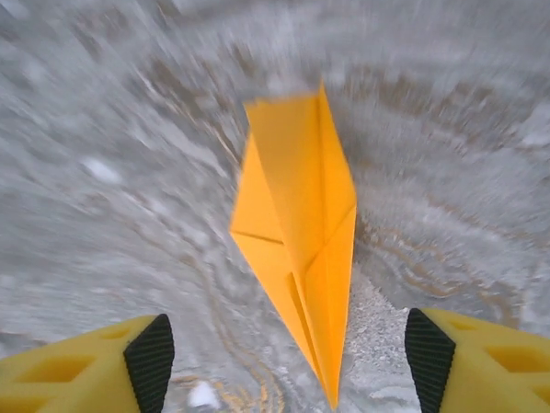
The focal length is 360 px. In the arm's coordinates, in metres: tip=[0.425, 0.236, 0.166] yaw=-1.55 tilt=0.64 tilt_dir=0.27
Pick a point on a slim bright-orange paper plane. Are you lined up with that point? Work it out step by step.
Slim bright-orange paper plane: at (302, 247)
Where the gripper would land if it went straight down: (328, 286)
Gap right in the picture ≈ -0.014 m
Gap up in the picture ≈ 0.024 m
Picture right, in the arm's axes = (cos(yaw), sin(yaw)) = (cos(-1.55), sin(-1.55)) = (0.021, -1.000)
Picture up, in the arm's axes = (-sin(yaw), cos(yaw)) = (1.000, 0.021)
Move = gap right × picture right + gap up × picture up = -0.014 × (0.021, -1.000) + 0.024 × (1.000, 0.021) = (0.024, 0.015) m
Target = tip + move = (0.425, 0.236) + (0.024, 0.015) = (0.449, 0.251) m
Distance to move = √(0.024² + 0.015²) = 0.028 m
Lined up (within 0.02 m)? 0.028 ≥ 0.02, so no
